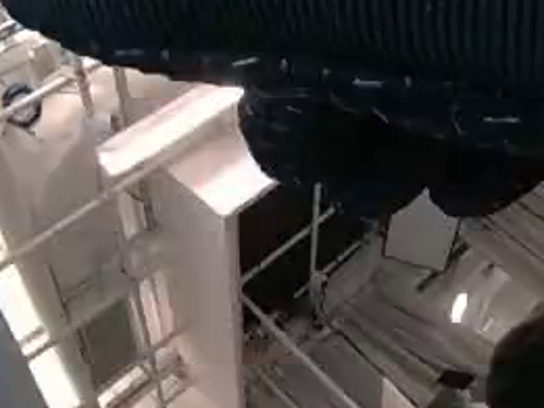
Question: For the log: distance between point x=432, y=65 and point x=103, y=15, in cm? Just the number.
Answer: 3.3

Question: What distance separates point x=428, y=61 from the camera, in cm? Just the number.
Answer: 6.7

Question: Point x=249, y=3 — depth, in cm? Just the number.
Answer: 7.4

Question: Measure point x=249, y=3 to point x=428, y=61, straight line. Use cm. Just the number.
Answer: 1.7

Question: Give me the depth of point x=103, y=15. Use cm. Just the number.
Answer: 8.3

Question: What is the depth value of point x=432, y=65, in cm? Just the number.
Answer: 6.7

